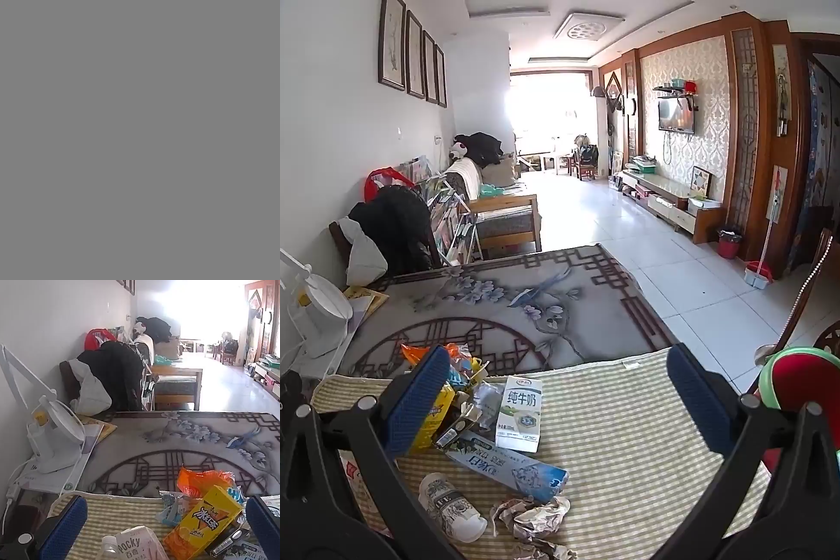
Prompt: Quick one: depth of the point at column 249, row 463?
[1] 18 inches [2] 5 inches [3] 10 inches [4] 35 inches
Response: [1]

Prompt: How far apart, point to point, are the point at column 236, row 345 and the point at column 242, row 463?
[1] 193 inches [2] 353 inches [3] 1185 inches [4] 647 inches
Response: [1]

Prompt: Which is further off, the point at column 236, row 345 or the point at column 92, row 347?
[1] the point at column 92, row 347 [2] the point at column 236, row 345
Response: [2]

